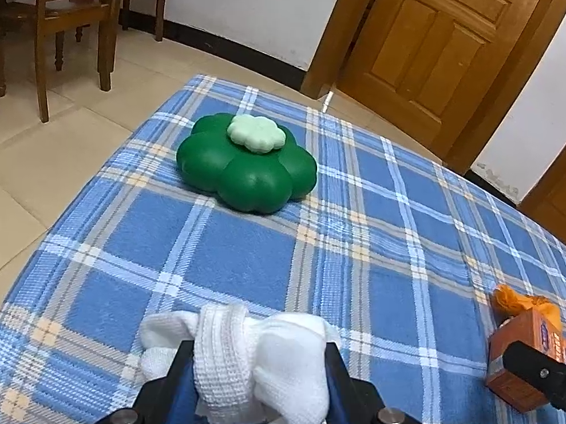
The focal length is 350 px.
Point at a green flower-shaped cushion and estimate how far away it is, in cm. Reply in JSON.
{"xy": [253, 183], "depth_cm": 20.8}
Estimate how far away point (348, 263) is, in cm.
21.9
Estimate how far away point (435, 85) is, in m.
1.594
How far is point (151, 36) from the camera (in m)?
1.854
